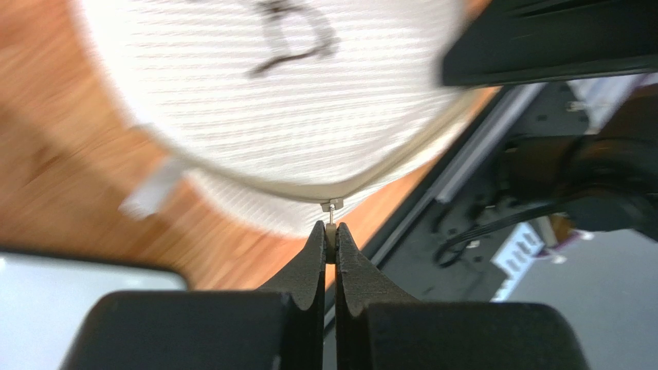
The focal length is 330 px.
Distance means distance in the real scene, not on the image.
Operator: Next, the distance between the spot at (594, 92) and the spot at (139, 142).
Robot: approx. 41.8 centimeters
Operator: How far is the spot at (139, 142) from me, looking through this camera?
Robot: approx. 21.8 centimeters
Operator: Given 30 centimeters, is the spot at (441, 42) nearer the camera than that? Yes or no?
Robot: yes
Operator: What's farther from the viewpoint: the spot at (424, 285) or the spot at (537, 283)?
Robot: the spot at (537, 283)
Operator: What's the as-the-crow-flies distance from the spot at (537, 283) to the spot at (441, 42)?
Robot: approx. 29.7 centimeters
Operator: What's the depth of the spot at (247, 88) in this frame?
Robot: approx. 13.6 centimeters
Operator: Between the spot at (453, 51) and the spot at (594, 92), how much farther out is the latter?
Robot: approx. 19.7 centimeters
